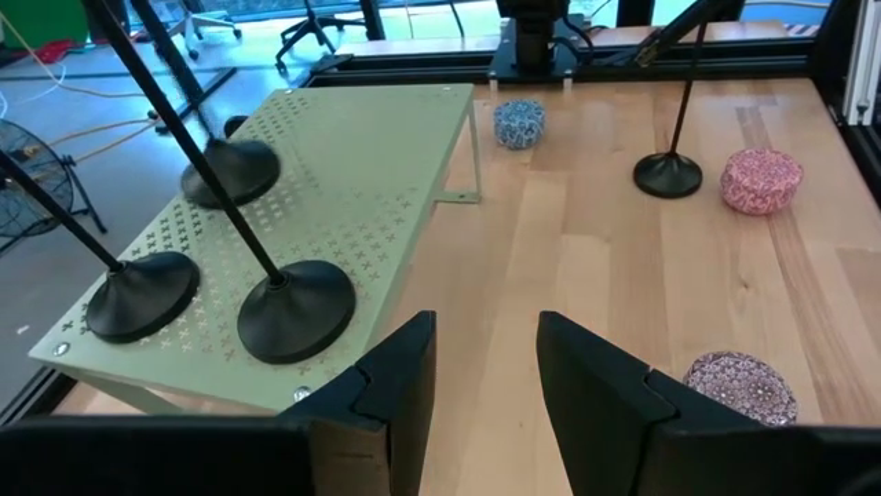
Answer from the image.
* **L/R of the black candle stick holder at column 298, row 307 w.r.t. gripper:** Left
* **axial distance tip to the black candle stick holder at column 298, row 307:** 5 inches
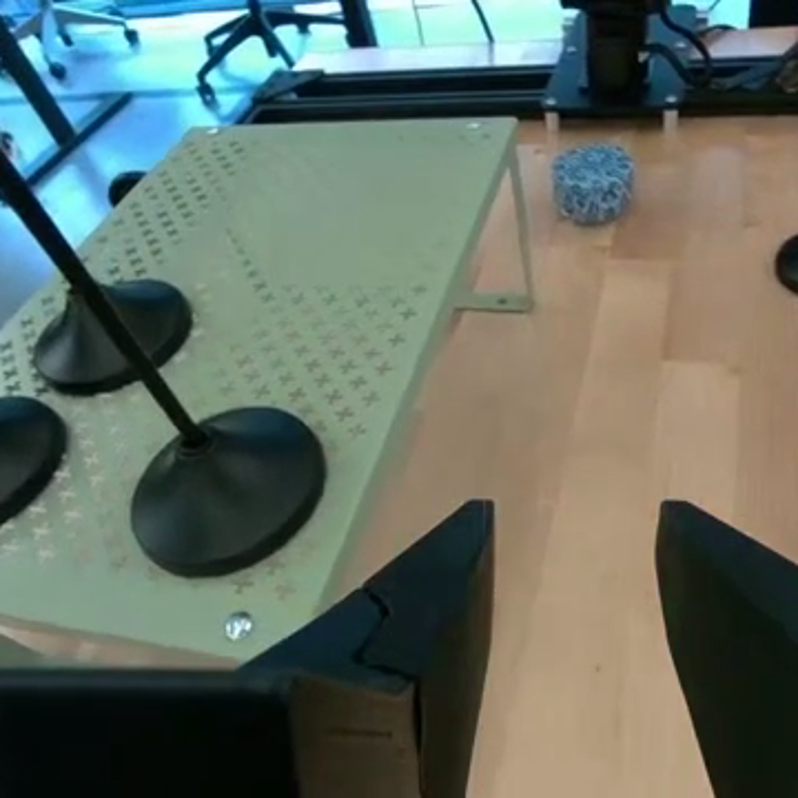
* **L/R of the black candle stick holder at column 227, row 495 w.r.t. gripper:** Left
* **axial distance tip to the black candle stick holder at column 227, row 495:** 5 inches
